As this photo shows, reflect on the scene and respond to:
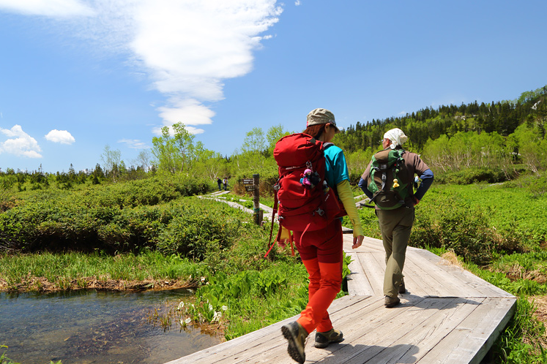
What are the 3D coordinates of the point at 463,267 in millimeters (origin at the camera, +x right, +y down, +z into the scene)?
(3370, 1522, 6434)

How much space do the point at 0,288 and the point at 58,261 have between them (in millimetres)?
1632

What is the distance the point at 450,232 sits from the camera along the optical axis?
9898 millimetres

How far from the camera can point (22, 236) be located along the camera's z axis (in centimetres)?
1177

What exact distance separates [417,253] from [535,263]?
3.90 m

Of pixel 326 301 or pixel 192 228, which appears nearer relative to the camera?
pixel 326 301

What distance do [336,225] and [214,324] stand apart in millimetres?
4081

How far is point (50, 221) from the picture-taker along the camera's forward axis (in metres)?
11.8

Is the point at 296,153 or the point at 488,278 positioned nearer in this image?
the point at 296,153

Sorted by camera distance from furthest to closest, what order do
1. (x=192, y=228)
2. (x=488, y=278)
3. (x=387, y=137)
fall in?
(x=192, y=228) → (x=488, y=278) → (x=387, y=137)

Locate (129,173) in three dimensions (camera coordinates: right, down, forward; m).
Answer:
(-18.65, -1.06, 46.50)

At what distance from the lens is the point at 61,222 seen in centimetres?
1181

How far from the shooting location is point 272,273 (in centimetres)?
760

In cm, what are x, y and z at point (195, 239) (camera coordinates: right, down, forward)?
(-231, 172, 1064)

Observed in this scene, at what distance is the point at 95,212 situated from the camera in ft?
39.7

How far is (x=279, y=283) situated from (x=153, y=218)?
6972mm

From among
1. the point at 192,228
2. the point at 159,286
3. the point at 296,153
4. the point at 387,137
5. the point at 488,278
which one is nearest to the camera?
the point at 296,153

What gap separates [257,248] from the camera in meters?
9.59

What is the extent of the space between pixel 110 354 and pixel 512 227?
11.6 meters

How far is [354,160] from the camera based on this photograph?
7084 centimetres

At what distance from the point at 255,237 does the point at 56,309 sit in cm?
535

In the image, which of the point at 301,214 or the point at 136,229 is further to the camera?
the point at 136,229

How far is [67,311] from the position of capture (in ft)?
22.8
